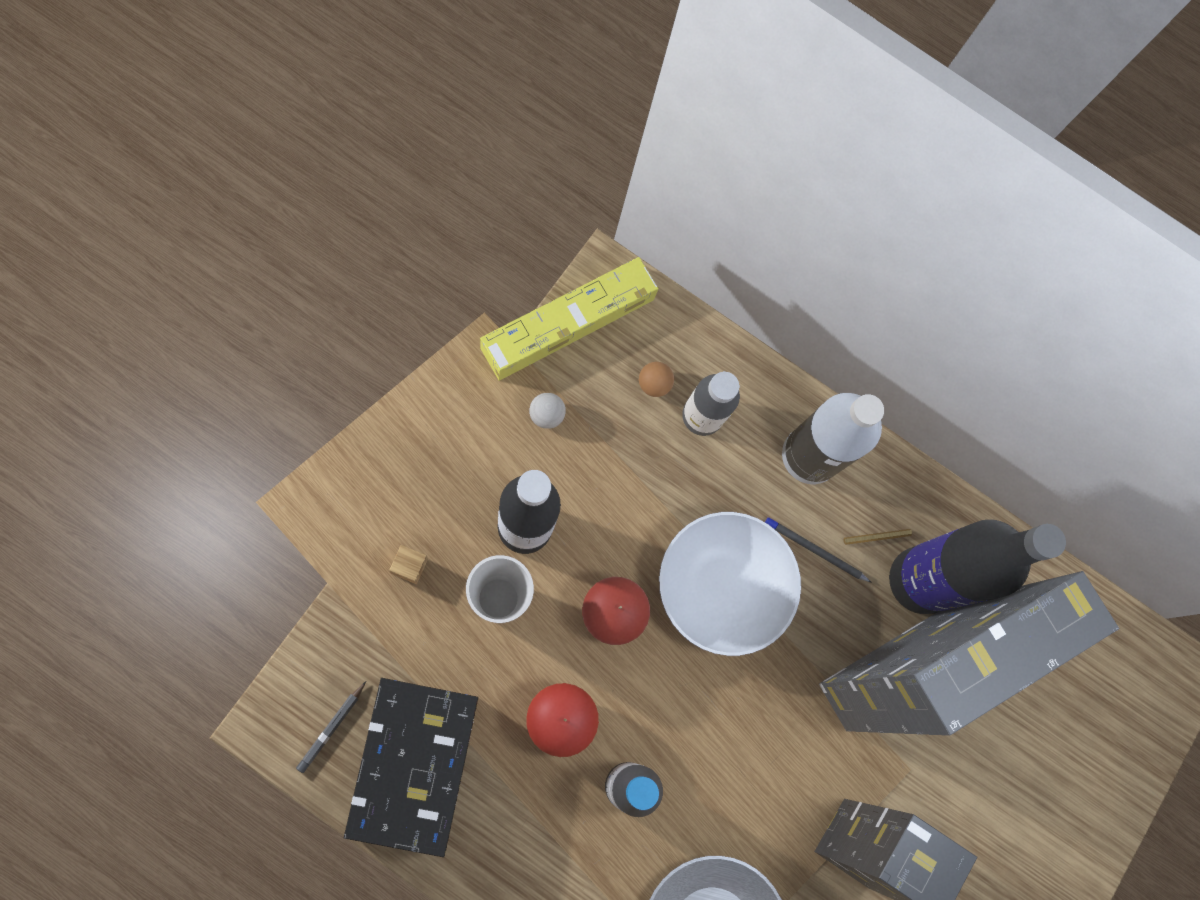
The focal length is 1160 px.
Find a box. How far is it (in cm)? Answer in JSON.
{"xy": [411, 768], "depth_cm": 113.8}
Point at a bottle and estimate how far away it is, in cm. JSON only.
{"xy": [970, 565], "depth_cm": 110.1}
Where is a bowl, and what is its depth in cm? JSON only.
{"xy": [730, 583], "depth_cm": 127.4}
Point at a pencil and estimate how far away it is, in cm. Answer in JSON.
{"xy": [329, 729], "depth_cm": 119.4}
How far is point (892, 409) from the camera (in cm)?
152.0
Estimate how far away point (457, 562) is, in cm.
125.4
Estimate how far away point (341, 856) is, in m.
2.010
